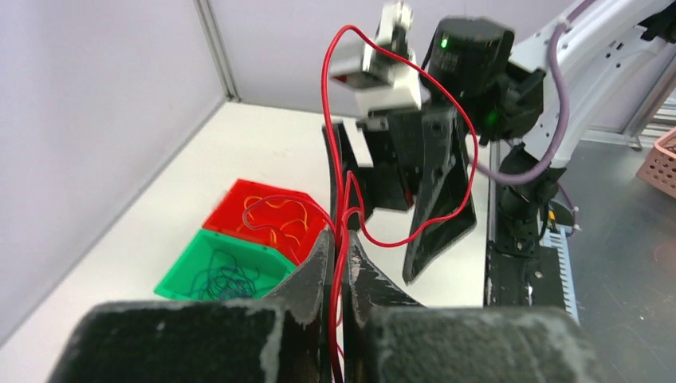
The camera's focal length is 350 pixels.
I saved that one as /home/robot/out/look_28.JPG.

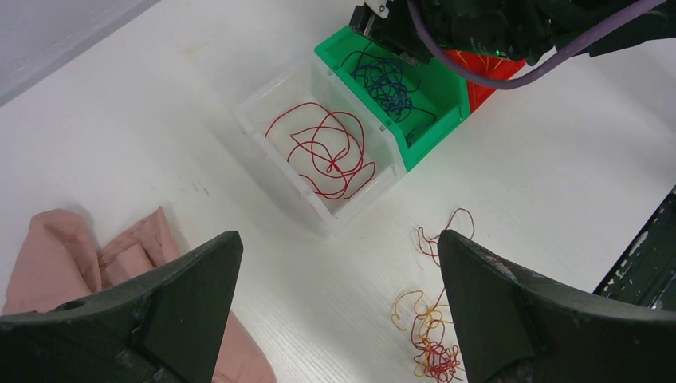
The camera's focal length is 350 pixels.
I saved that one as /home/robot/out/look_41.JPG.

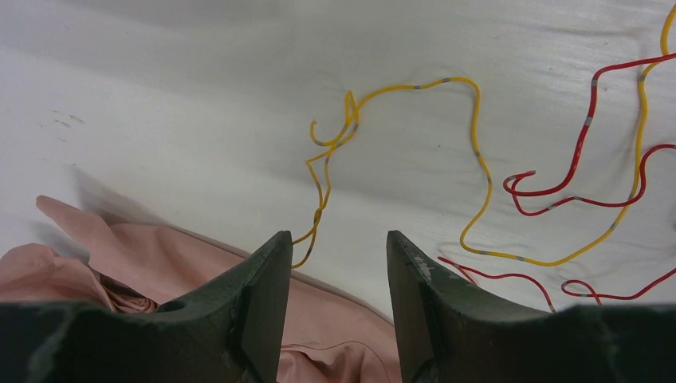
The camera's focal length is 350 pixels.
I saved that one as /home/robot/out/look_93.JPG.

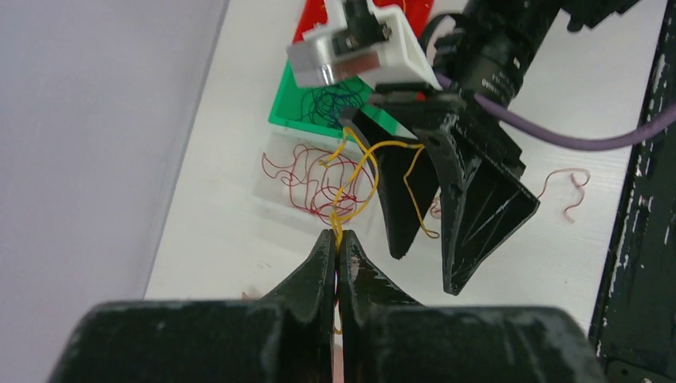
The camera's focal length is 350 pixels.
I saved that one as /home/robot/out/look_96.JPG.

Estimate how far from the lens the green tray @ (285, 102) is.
approx. 0.525 m
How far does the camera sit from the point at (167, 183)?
approx. 0.679 m
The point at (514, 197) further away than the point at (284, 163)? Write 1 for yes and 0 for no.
0
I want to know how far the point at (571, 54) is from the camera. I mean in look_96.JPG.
approx. 0.444 m
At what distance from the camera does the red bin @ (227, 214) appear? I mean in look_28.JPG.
approx. 0.606 m
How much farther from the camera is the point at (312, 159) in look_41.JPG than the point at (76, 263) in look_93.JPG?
0.159 m
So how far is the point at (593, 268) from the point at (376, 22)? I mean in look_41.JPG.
approx. 0.429 m
